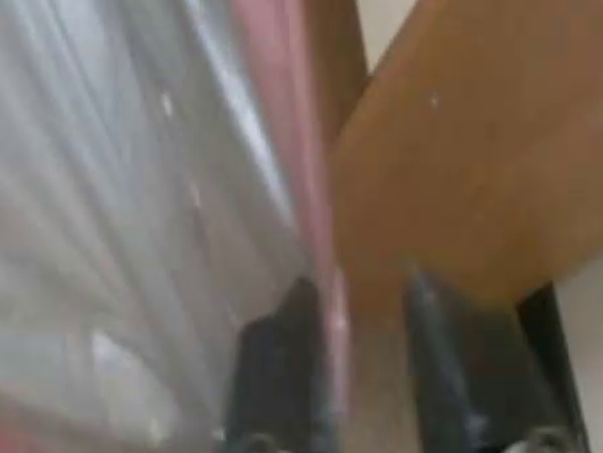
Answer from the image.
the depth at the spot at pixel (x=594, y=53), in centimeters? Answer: Around 36.9 centimeters
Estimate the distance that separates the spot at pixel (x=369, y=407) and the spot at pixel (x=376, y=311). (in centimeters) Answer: Around 7.1 centimeters
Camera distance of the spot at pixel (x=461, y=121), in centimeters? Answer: Around 40.3 centimeters
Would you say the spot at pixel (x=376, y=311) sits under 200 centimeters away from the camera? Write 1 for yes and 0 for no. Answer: 1
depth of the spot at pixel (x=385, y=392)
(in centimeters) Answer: Around 61.8 centimeters
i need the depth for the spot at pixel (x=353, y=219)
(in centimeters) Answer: Around 48.9 centimeters
